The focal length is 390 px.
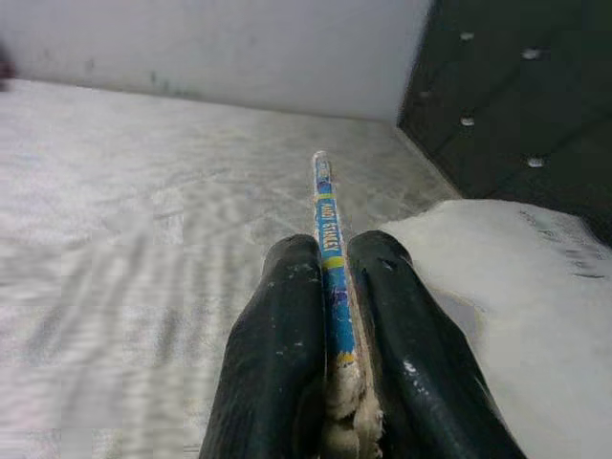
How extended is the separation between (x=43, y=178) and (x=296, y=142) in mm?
605

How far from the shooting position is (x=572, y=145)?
0.663 meters

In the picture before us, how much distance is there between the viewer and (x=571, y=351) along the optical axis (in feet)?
1.267

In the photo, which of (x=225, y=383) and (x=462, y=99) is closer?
(x=225, y=383)

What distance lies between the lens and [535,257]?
486 mm

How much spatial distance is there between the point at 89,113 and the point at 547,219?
108.5 centimetres

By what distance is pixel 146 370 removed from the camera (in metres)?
0.452

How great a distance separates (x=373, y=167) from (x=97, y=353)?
2.557 feet

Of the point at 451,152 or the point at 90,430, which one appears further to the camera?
the point at 451,152

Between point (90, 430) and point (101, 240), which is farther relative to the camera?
point (101, 240)

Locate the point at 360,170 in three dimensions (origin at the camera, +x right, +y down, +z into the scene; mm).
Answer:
(134, -156, 1006)

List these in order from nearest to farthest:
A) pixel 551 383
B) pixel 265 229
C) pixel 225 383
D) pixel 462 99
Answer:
pixel 225 383, pixel 551 383, pixel 265 229, pixel 462 99

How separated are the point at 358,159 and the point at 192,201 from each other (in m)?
0.490

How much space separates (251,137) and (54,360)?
2.481ft

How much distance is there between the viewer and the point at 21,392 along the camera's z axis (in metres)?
0.410

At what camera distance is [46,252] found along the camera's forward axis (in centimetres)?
58.5

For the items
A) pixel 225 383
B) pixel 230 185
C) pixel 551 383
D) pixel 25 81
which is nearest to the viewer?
pixel 225 383

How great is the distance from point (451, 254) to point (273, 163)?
54.6 centimetres

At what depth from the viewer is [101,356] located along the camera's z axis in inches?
18.01

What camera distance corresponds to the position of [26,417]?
39.1 cm

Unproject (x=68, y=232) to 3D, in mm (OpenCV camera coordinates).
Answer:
(-392, 3, 629)

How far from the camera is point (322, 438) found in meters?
0.062

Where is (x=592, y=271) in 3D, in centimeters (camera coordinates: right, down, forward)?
(33.7, 4.7, 46.1)
